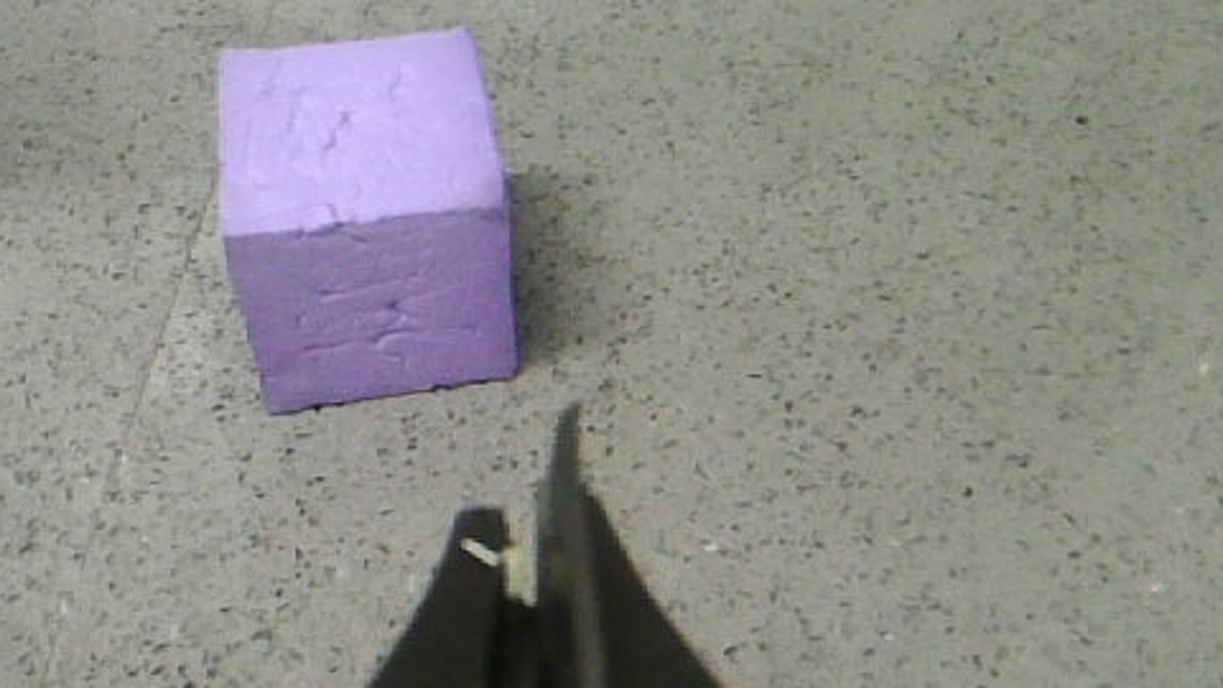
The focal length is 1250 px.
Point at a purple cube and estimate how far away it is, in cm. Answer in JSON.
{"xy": [368, 220], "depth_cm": 25.2}
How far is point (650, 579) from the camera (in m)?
0.260
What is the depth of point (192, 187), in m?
0.344
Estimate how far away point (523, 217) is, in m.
0.332
